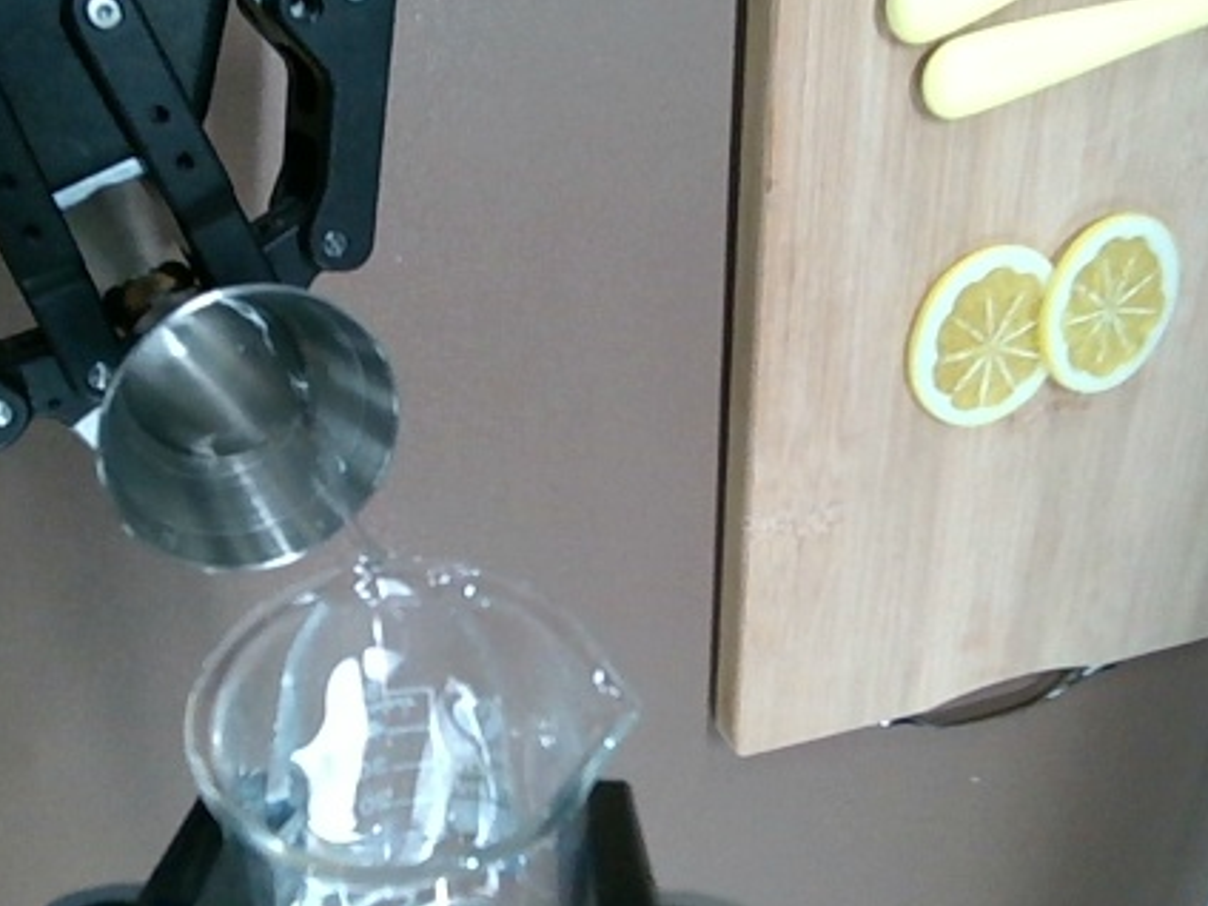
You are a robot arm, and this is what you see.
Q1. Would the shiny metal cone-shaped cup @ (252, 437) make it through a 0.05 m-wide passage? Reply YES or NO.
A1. YES

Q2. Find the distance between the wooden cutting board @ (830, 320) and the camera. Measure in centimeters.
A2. 32.5

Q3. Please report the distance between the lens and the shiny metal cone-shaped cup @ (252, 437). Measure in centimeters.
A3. 14.9

